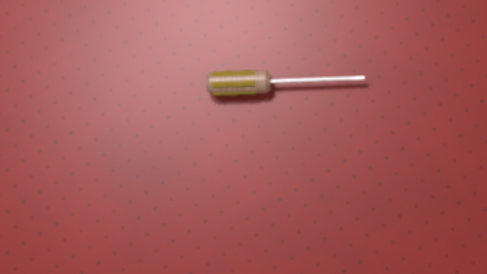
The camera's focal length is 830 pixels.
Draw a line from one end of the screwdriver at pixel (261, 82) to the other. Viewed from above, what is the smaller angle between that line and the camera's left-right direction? 1 degree.
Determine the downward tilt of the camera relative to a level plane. 77 degrees.
